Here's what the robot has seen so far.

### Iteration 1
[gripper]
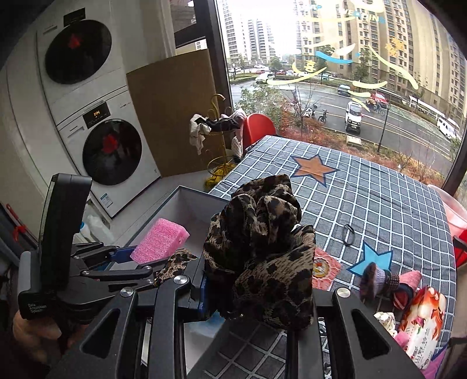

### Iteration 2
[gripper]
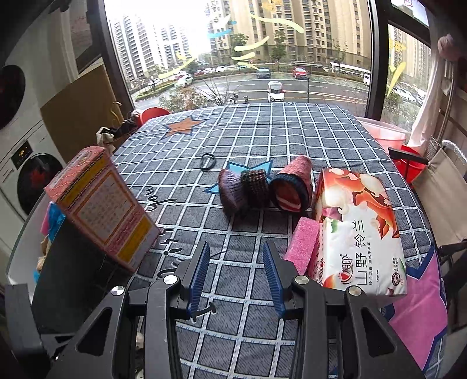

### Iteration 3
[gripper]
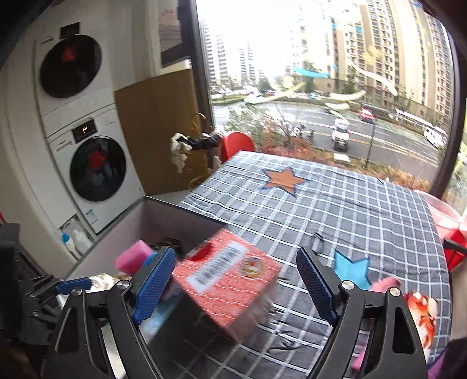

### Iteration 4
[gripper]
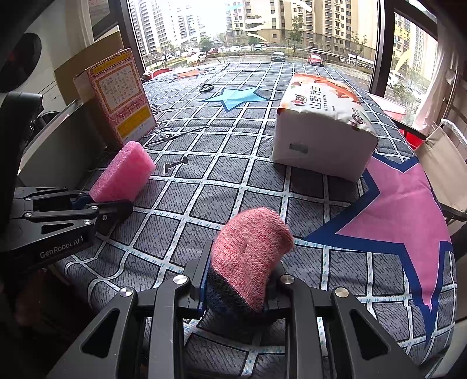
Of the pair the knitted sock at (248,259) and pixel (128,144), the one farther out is pixel (128,144).
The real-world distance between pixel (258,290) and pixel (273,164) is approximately 0.14 m.
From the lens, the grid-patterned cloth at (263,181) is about 0.17 m away.
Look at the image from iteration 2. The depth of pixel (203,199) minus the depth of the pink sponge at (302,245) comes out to 0.12 m.
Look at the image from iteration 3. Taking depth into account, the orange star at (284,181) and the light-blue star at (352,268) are 0.32 m apart.
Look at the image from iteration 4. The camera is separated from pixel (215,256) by 0.09 m.
